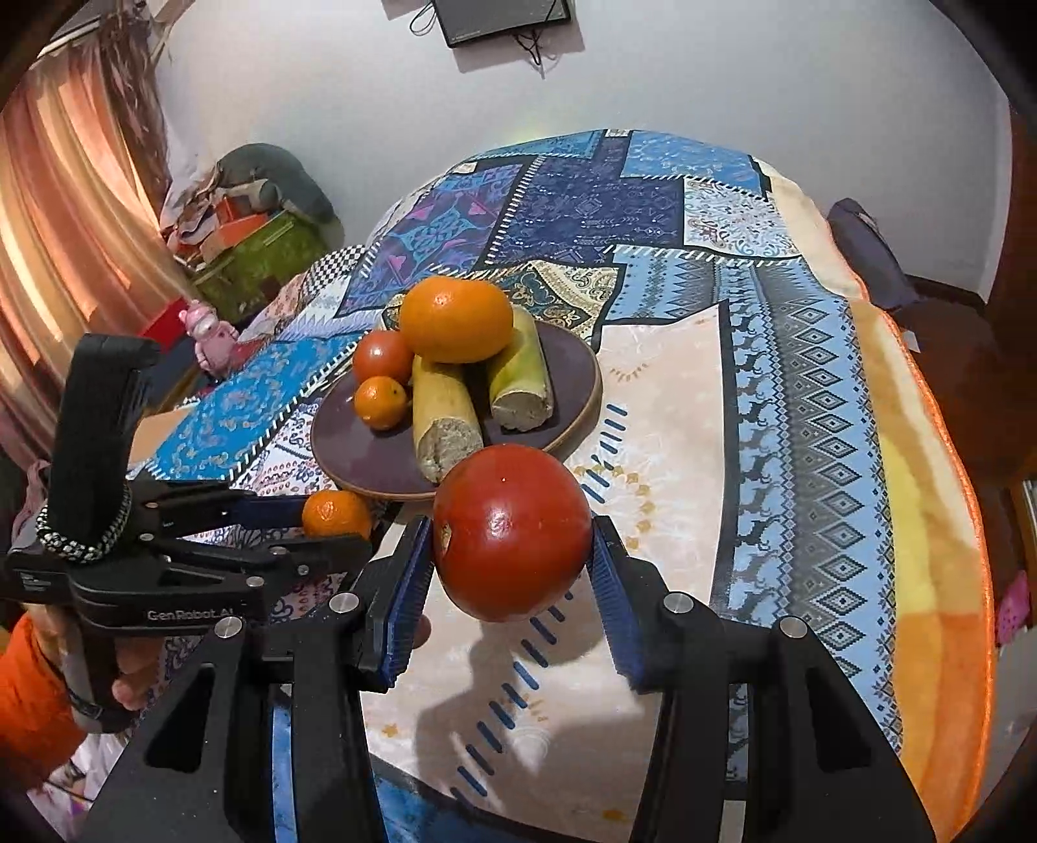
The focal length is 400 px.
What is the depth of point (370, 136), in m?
1.126
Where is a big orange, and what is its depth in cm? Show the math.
Position in the image: (452, 320)
Opposite edges: (451, 363), (460, 280)
Span in pixels = sqrt((460 - 451)^2 + (363 - 280)^2) = 83 px
Real span ≈ 4.7 cm
Depth = focal length * real span / span in pixels = 400 * 4.7 / 83 = 22.7 cm
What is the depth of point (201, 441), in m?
0.334
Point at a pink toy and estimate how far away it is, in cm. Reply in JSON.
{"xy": [214, 338], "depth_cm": 81.4}
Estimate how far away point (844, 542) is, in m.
0.120
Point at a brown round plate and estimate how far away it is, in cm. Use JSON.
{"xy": [372, 463], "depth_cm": 22.9}
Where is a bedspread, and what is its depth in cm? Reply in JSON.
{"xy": [769, 452], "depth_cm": 15.7}
